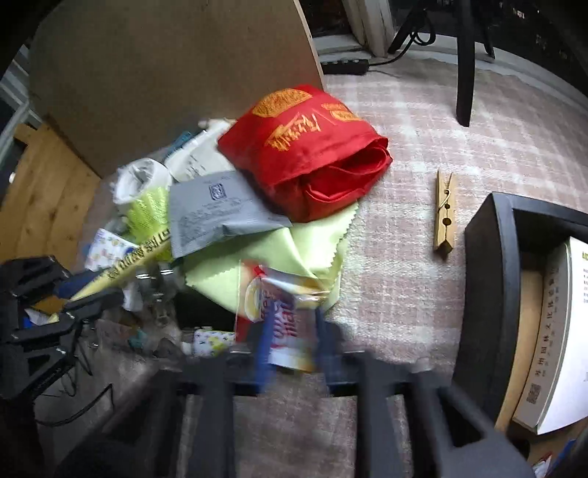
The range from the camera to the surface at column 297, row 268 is 12.6 cm.
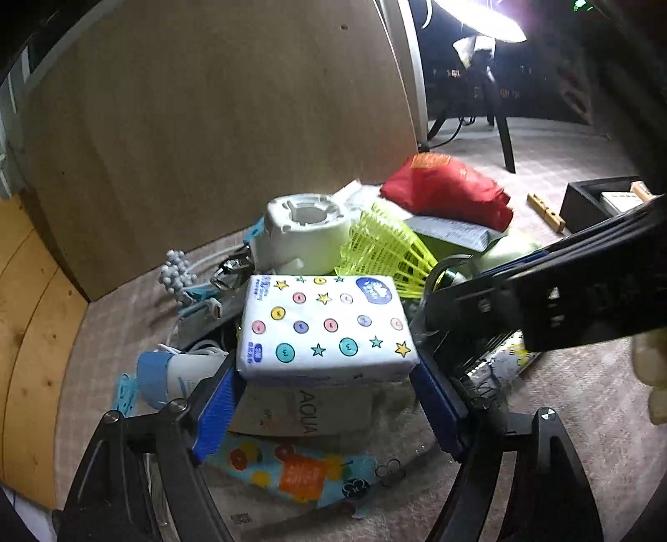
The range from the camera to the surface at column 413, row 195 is 20.4 cm.
